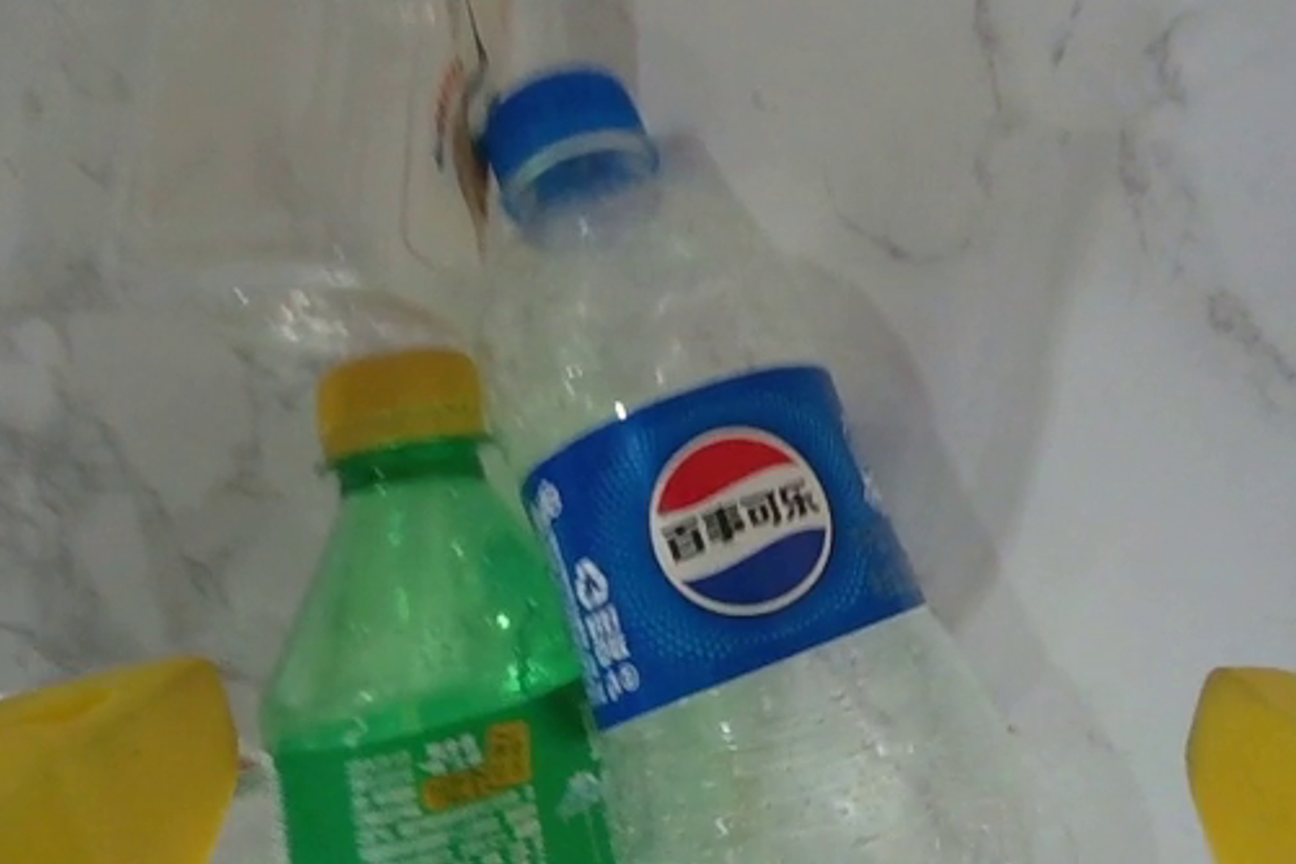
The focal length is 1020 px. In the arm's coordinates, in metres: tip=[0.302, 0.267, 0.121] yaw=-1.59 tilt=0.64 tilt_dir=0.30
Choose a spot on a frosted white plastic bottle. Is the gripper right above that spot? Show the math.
Frosted white plastic bottle: pixel (813, 782)
Going straight down, the gripper lands at: (791, 646)
Offset right in the image ~ -0.001 m
Offset up in the image ~ -0.024 m
Image right, in the arm's axes = (cos(yaw), sin(yaw)) = (cos(-1.59), sin(-1.59)) = (-0.019, -1.000)
Image up, in the arm's axes = (-sin(yaw), cos(yaw)) = (1.000, -0.019)
Move = offset right * image right + offset up * image up = -0.001 * (-0.019, -1.000) + (-0.024) * (1.000, -0.019) = (-0.024, 0.001) m
Goal = tip + move = (0.302, 0.267) + (-0.024, 0.001) = (0.278, 0.268) m
Length of the move = sqrt((-0.024)**2 + 0.001**2) = 0.024 m
Lined up (within 0.02 m)? 0.024 >= 0.02, so no
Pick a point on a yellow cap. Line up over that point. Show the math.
Yellow cap: pixel (410, 394)
Going straight down, the gripper lands at: (791, 646)
Offset right in the image ~ -0.070 m
Offset up in the image ~ 0.038 m
Image right, in the arm's axes = (cos(yaw), sin(yaw)) = (cos(-1.59), sin(-1.59)) = (-0.019, -1.000)
Image up, in the arm's axes = (-sin(yaw), cos(yaw)) = (1.000, -0.019)
Move = offset right * image right + offset up * image up = -0.070 * (-0.019, -1.000) + 0.038 * (1.000, -0.019) = (0.039, 0.069) m
Goal = tip + move = (0.302, 0.267) + (0.039, 0.069) = (0.341, 0.336) m
Length of the move = sqrt(0.039**2 + 0.069**2) = 0.079 m
Already lined up (within 0.02 m)? 0.079 >= 0.02, so no
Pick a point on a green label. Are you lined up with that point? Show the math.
Green label: pixel (466, 826)
Going straight down, the gripper lands at: (791, 646)
Offset right in the image ~ -0.050 m
Offset up in the image ~ -0.029 m
Image right, in the arm's axes = (cos(yaw), sin(yaw)) = (cos(-1.59), sin(-1.59)) = (-0.019, -1.000)
Image up, in the arm's axes = (-sin(yaw), cos(yaw)) = (1.000, -0.019)
Move = offset right * image right + offset up * image up = -0.050 * (-0.019, -1.000) + (-0.029) * (1.000, -0.019) = (-0.028, 0.051) m
Goal = tip + move = (0.302, 0.267) + (-0.028, 0.051) = (0.274, 0.318) m
Length of the move = sqrt((-0.028)**2 + 0.051**2) = 0.058 m
Lined up (within 0.02 m)? 0.058 >= 0.02, so no
